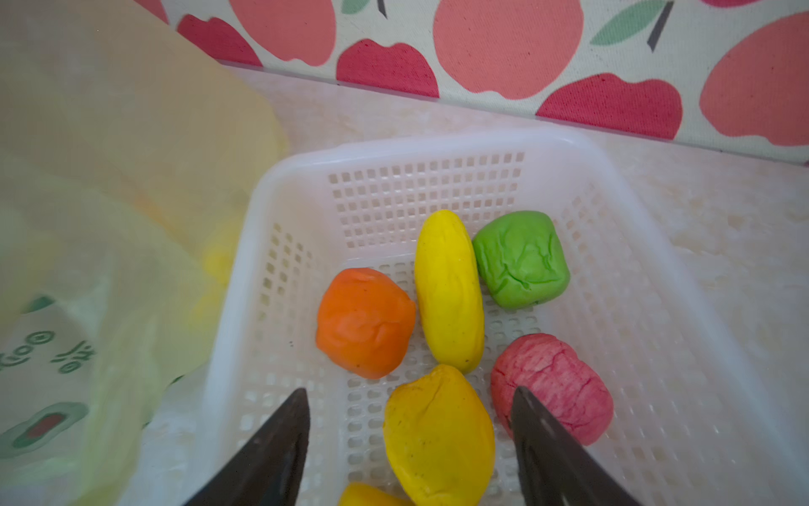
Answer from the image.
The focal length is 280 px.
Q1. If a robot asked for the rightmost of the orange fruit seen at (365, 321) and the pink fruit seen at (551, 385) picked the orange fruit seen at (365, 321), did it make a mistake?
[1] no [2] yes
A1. 2

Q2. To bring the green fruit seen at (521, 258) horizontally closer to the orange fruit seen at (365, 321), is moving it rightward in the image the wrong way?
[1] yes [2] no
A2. 1

